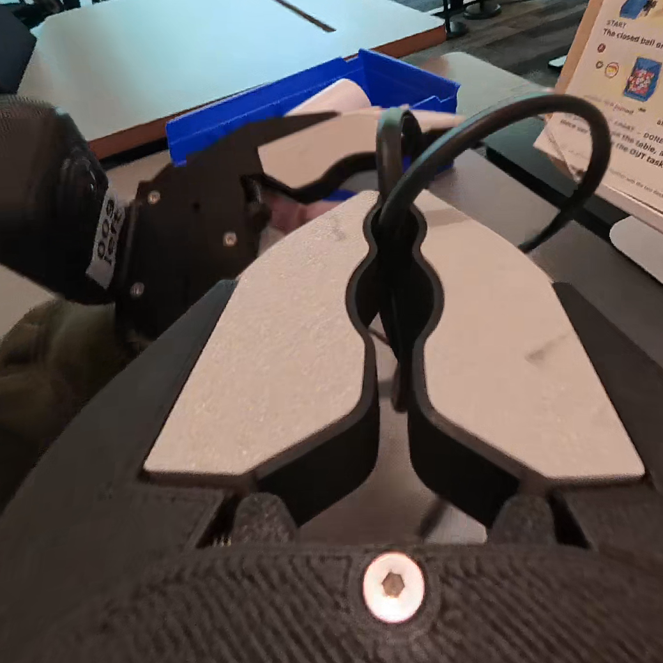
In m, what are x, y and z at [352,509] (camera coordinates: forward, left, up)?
(0.358, -0.019, -0.106)

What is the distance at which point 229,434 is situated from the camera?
7.5 centimetres

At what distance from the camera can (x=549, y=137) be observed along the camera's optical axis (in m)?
0.37

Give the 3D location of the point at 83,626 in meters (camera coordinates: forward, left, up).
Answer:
(0.057, 0.022, -0.025)

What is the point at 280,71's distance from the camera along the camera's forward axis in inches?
31.38

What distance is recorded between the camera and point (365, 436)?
7.8 cm

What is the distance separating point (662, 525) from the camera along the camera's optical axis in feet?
0.20

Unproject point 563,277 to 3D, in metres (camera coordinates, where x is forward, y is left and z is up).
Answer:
(0.430, -0.208, 0.051)

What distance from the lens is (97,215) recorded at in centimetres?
18.6

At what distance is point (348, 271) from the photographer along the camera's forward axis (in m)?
0.10

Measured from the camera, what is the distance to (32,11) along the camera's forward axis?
3375mm

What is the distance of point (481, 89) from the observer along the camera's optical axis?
708 millimetres
